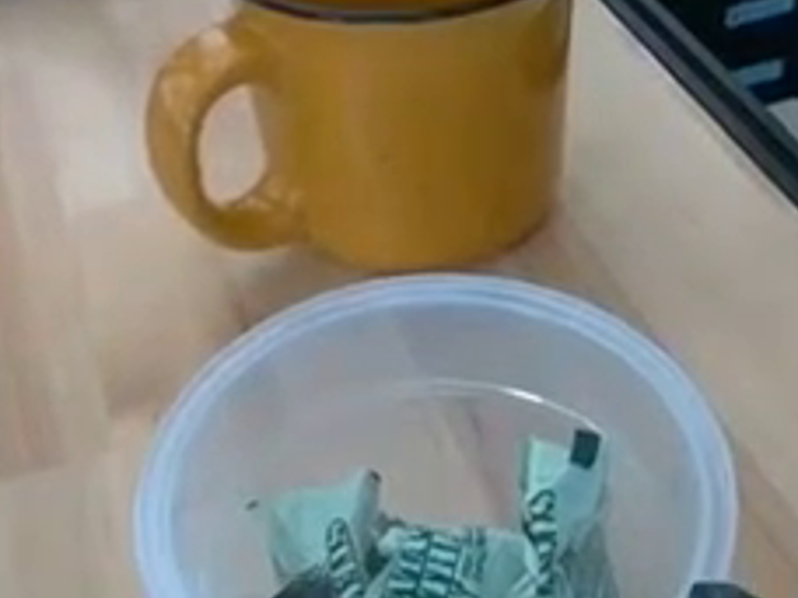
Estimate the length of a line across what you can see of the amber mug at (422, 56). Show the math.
Physical size ≈ 10.3 cm
Edge pixels: (206, 30), (564, 73)
Size in pixels = √((564 - 206)² + (73 - 30)²) = 361 px
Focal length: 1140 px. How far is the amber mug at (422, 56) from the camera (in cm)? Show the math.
Depth = focal length × physical size / size in pixels = 1140 × 10.3 / 361 = 32.5 cm
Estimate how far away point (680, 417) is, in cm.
20.9
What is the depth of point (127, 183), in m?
0.401
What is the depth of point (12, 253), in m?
0.380
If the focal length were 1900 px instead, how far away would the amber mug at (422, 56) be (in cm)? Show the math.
Depth = focal length × physical size / size in pixels = 1900 × 10.3 / 361 = 54.2 cm
